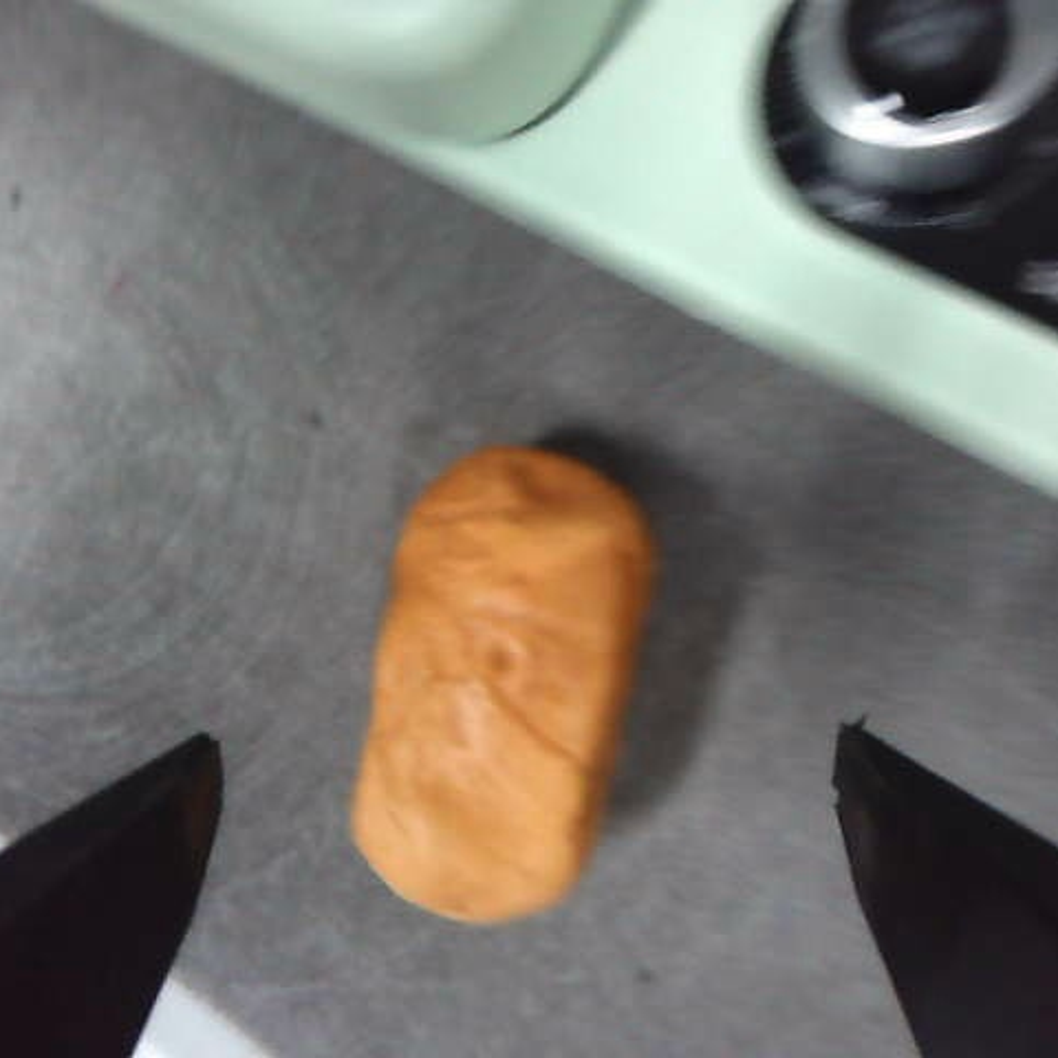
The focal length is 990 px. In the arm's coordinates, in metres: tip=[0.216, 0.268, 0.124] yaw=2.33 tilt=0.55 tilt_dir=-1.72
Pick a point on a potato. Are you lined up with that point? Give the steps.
Potato: pixel (505, 682)
Going straight down, the gripper lands at: (690, 687)
Offset right in the image ≈ -0.024 m
Offset up in the image ≈ 0.005 m
Image right, in the arm's axes = (cos(yaw), sin(yaw)) = (cos(2.33), sin(2.33)) = (-0.688, 0.725)
Image up, in the arm's axes = (-sin(yaw), cos(yaw)) = (-0.725, -0.688)
Move = offset right · image right + offset up · image up = -0.024 · (-0.688, 0.725) + 0.005 · (-0.725, -0.688) = (0.013, -0.021) m
Target = tip + move = (0.216, 0.268) + (0.013, -0.021) = (0.229, 0.247) m
Length of the move = √(0.013² + (-0.021)²) = 0.025 m
Lined up (within 0.02 m)? 0.025 ≥ 0.02, so no
